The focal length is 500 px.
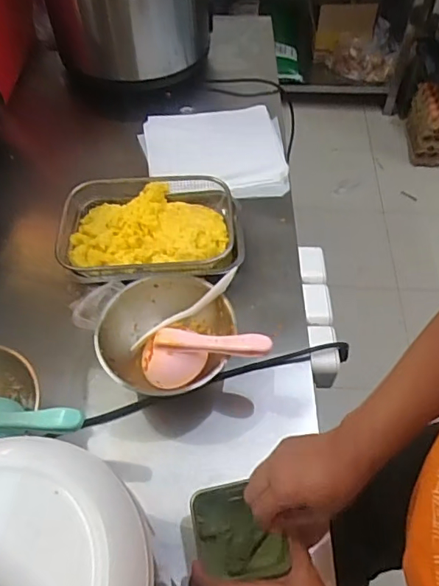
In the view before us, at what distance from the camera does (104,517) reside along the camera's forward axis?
0.438 metres

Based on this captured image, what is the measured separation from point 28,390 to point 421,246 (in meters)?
1.585

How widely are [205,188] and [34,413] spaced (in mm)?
506

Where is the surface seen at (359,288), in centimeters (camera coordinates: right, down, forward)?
(49.8, -1.8, 174.2)

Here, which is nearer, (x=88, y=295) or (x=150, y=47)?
(x=88, y=295)

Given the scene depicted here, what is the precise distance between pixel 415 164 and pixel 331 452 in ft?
6.632

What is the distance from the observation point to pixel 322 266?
34.26 inches

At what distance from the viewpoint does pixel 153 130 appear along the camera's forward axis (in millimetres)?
1093

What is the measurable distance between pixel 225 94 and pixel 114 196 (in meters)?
0.473

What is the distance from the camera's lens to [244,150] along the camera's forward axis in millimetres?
1011

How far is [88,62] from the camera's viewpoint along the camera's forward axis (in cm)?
109.5

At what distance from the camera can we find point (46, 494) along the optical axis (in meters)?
0.432

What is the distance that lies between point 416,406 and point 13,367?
1.746 feet

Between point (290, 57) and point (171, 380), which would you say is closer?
point (171, 380)

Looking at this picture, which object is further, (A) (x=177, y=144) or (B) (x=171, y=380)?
(A) (x=177, y=144)

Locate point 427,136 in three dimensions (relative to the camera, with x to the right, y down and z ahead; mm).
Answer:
(912, -685, 2108)

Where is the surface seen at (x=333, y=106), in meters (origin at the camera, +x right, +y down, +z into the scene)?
(0.562, -0.920, 2.381)

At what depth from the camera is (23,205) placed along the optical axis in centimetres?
131.3

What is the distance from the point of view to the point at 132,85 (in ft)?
3.710

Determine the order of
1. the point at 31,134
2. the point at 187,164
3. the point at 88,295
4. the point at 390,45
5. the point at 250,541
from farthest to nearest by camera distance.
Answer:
the point at 390,45 > the point at 31,134 > the point at 187,164 > the point at 88,295 > the point at 250,541

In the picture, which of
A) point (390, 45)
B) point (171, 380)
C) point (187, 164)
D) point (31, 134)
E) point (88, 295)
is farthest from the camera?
point (390, 45)

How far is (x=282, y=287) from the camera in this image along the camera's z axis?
0.843 meters

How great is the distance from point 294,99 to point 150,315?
73.44 inches
